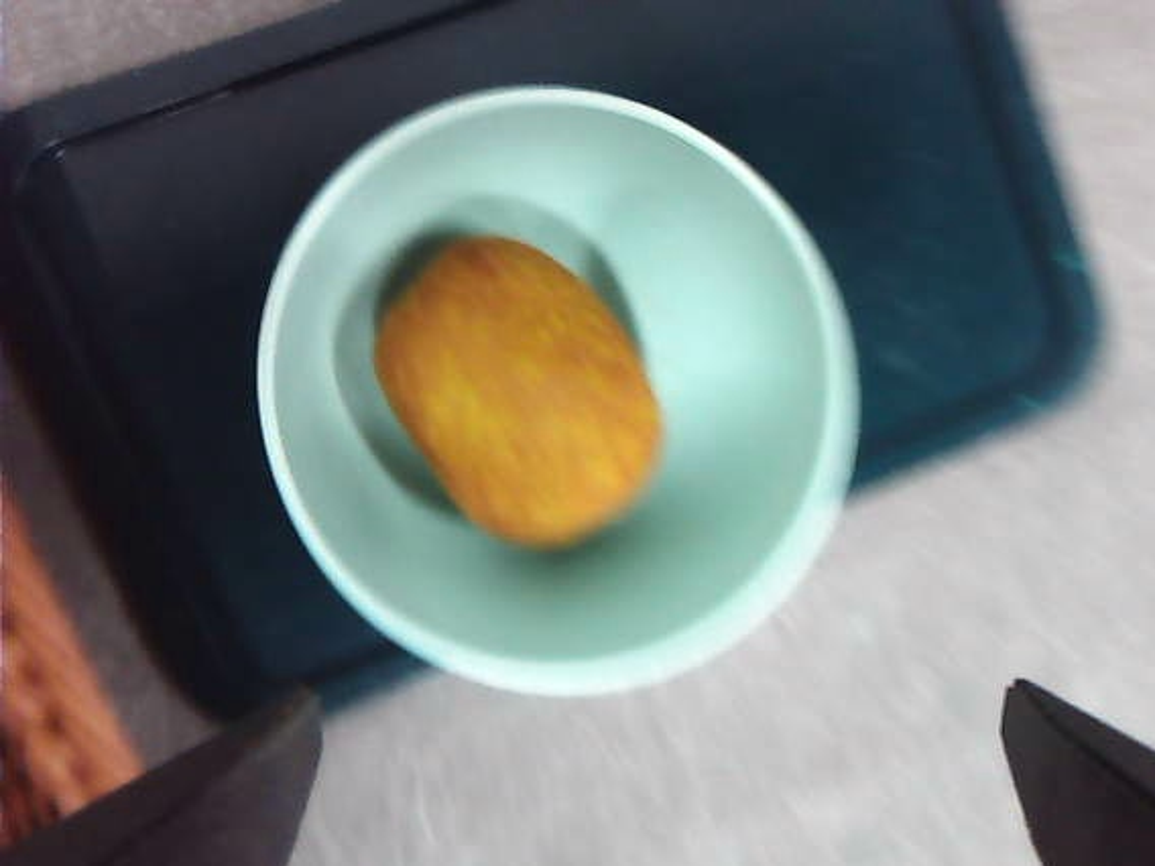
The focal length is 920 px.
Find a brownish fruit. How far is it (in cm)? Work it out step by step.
Pixel: (513, 377)
Endpoints: (435, 257), (609, 522)
Apparent size = √((609 − 435)² + (522 − 257)²) = 317 px
Actual size ≈ 7.1 cm
Distance from the camera = focal length × actual size ÷ apparent size = 920 × 7.1 ÷ 317 = 20.6 cm
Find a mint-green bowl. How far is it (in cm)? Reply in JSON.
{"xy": [594, 177], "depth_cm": 21.6}
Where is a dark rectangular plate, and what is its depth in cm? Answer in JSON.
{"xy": [159, 181], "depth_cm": 22.8}
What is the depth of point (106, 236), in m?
0.226
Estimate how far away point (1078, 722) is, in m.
0.107
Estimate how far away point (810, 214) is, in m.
0.254
